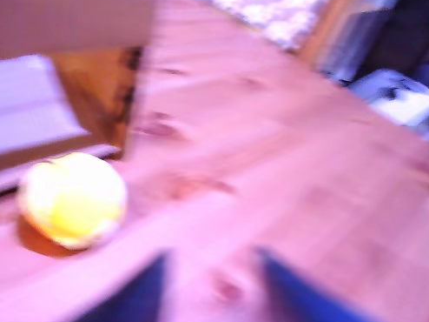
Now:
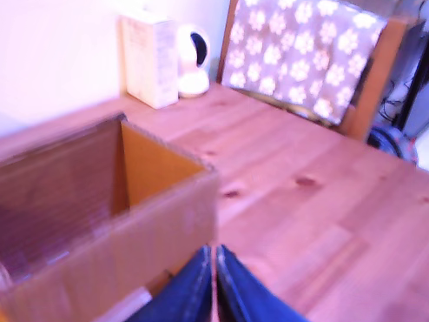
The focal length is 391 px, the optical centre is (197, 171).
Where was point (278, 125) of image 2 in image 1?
[228, 35]
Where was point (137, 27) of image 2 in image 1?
out of view
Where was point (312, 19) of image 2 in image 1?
out of view
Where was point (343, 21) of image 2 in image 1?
out of view
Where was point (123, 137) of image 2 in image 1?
out of view
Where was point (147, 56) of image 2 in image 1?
out of view
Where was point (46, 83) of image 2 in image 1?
out of view
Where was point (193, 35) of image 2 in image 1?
out of view
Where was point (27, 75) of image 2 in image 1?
out of view
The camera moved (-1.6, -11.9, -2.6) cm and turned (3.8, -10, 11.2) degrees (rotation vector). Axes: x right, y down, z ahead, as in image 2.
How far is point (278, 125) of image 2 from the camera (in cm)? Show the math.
Match in image 1: (228, 35)
Lens distortion: small
Corrected for the turn = (228, 35) rotated by (-3.8, 10, -11.2) degrees = (272, 50)
Parallax in y = 50 - 125 = -75 px
Pixels from centre = 50 - 171 = -121 px
Depth = (focal length × move down - pixels from centre × move ahead) / parallax = (391 × (-11.9) - (-121) × (-2.6)) / (-75) = (-4652.9 - 314.6) / (-75) = -4967.5 / (-75) = 66.2 cm
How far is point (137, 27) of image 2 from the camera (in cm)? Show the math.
Match in image 1: out of view, so can't triangulate
Depth ≈ 64.9 cm
